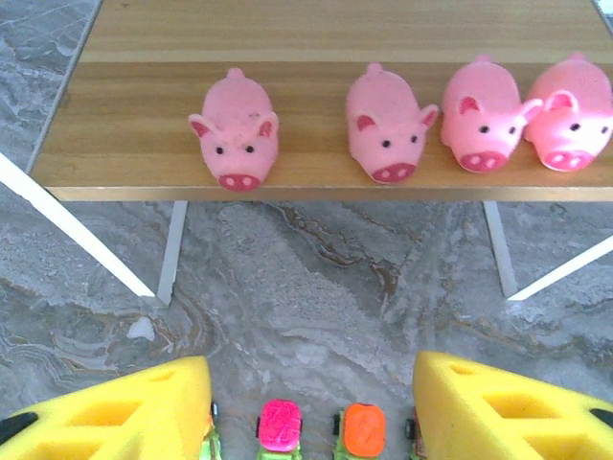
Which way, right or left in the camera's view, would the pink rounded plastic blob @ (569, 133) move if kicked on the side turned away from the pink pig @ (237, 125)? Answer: Left
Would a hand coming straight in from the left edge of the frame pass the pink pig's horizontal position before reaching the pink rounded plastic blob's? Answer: Yes
